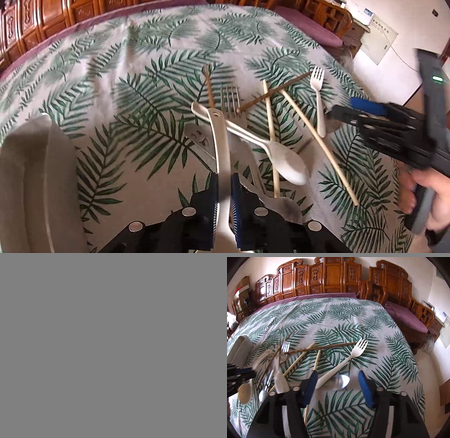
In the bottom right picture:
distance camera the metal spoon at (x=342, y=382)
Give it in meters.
Approximately 0.153 metres.
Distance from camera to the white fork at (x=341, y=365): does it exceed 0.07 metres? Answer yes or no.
Yes
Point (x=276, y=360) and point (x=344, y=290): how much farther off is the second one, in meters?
Something like 0.719 metres.
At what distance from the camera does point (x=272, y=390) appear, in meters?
It's about 0.129 metres away.
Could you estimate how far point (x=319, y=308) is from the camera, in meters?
Looks like 0.352 metres.
